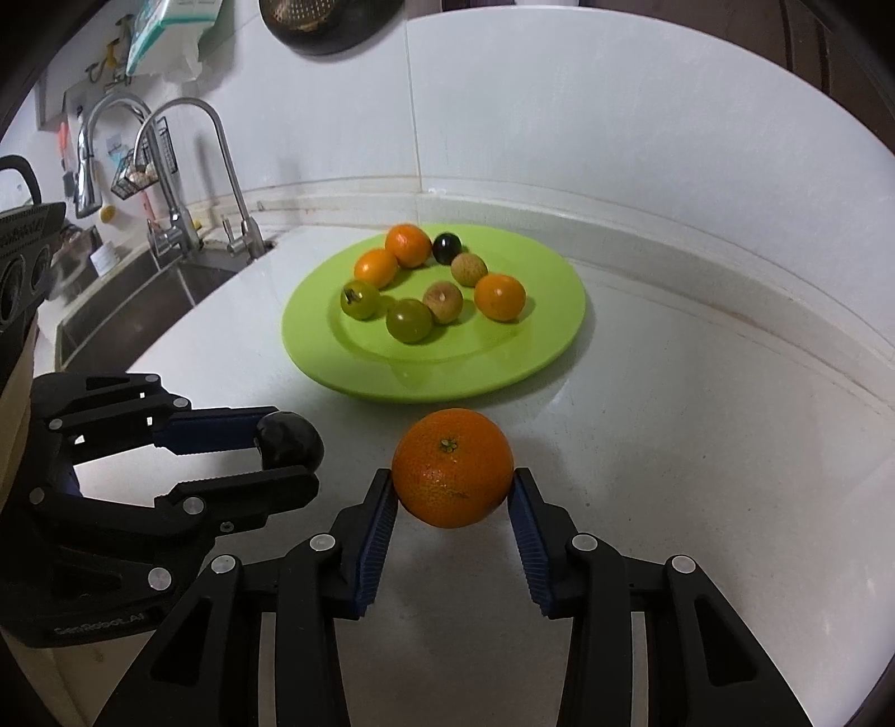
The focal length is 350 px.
toward the small orange @ [408, 243], the camera-relative depth direction for the dark fruit @ [287, 440]: farther
Moving the green plate @ [470, 357] over to the dark fruit @ [287, 440] requires a horizontal shift in the frame to the left.
Moving the biggest orange @ [452, 465] over to the dark fruit @ [287, 440] requires a horizontal shift in the frame to the left.
